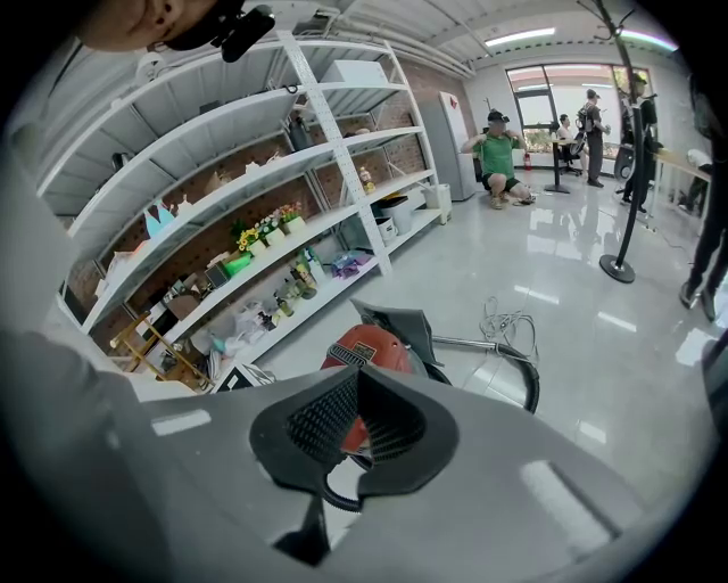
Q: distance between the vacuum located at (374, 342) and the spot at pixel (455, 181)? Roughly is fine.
2.5 m
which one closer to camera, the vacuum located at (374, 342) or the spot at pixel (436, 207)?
the vacuum located at (374, 342)
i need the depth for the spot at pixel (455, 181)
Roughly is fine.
1.9 m
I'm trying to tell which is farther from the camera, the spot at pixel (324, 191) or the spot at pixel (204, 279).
the spot at pixel (324, 191)
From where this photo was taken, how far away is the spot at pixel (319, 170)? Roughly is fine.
1.4 m
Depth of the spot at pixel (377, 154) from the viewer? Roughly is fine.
1.6 m
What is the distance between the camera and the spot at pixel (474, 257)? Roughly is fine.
1.1 m
